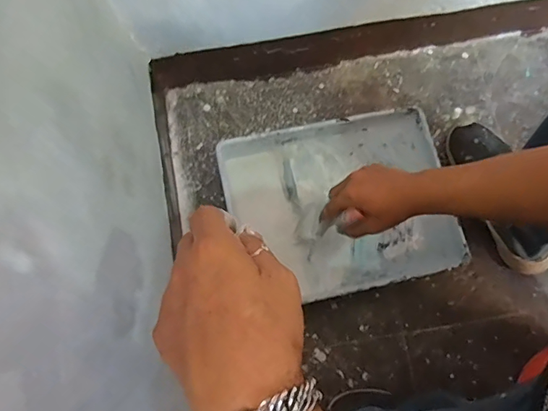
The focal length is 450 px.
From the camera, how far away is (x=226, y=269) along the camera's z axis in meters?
0.24

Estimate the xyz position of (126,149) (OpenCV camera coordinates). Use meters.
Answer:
(-0.175, -0.066, 0.534)

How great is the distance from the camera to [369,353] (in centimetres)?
73.2

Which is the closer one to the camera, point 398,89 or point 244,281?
point 244,281

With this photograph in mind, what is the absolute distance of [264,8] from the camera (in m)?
0.67

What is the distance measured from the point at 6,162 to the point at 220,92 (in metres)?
0.62

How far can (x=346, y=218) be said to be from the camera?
580mm

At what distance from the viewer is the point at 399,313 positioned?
29.52 inches

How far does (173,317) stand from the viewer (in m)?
0.25

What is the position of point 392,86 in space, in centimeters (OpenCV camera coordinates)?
(22.3, -22.5, 85.1)

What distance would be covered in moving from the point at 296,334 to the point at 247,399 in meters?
0.04

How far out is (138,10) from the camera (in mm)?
639

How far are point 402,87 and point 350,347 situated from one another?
484 mm

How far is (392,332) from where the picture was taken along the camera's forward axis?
739 mm

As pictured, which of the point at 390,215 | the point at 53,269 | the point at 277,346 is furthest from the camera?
the point at 390,215

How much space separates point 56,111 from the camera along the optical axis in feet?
1.14

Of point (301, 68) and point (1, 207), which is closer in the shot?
point (1, 207)

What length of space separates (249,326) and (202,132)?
0.66m

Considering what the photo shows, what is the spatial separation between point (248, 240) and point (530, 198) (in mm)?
274

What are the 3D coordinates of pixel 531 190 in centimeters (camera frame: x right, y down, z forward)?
(23.0, -1.4, 40.4)

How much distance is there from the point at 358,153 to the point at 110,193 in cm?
46.2

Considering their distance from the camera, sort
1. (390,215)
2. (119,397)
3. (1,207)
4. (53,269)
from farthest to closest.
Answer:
(390,215)
(119,397)
(53,269)
(1,207)

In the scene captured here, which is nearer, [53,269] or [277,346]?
[277,346]
